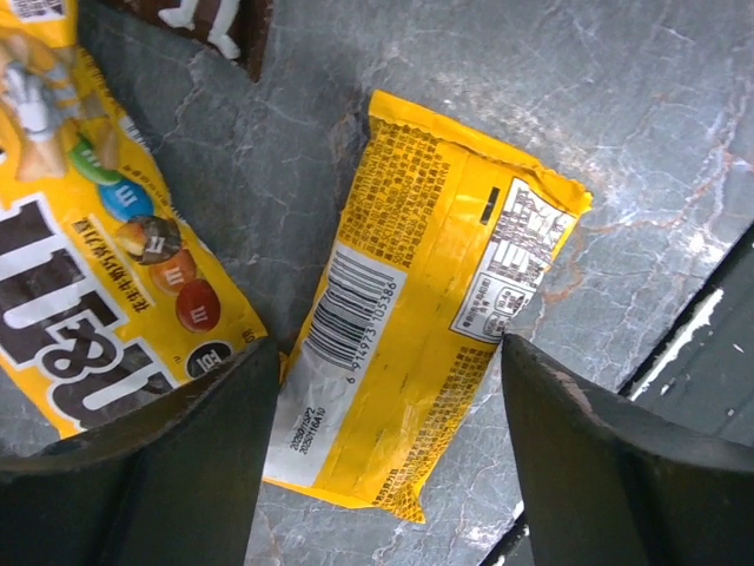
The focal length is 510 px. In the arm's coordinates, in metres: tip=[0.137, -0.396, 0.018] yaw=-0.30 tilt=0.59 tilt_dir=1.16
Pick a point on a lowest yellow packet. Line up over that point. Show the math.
Lowest yellow packet: pixel (461, 215)
Going straight down, the gripper lands at: (387, 348)
Offset right in the picture ≈ 0.018 m
Offset up in the picture ≈ 0.041 m
Picture right, in the arm's axes = (cos(yaw), sin(yaw)) = (cos(-0.30), sin(-0.30)) = (0.955, -0.296)
Picture up, in the arm's axes = (-sin(yaw), cos(yaw)) = (0.296, 0.955)
Move = offset right * picture right + offset up * picture up = 0.018 * (0.955, -0.296) + 0.041 * (0.296, 0.955) = (0.029, 0.034) m
Target = tip + move = (0.137, -0.396) + (0.029, 0.034) = (0.166, -0.362) m
Distance to move = sqrt(0.029^2 + 0.034^2) = 0.045 m
Already lined up (within 0.02 m)? 0.045 >= 0.02, so no
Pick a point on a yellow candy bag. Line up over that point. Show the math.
Yellow candy bag: pixel (97, 297)
Going straight down, the gripper lands at: (387, 348)
Offset right in the picture ≈ -0.069 m
Offset up in the picture ≈ 0.024 m
Picture right, in the arm's axes = (cos(yaw), sin(yaw)) = (cos(-0.30), sin(-0.30)) = (0.955, -0.296)
Picture up, in the arm's axes = (-sin(yaw), cos(yaw)) = (0.296, 0.955)
Move = offset right * picture right + offset up * picture up = -0.069 * (0.955, -0.296) + 0.024 * (0.296, 0.955) = (-0.059, 0.043) m
Target = tip + move = (0.137, -0.396) + (-0.059, 0.043) = (0.078, -0.353) m
Distance to move = sqrt((-0.059)^2 + 0.043^2) = 0.073 m
Already lined up (within 0.02 m)? 0.073 >= 0.02, so no
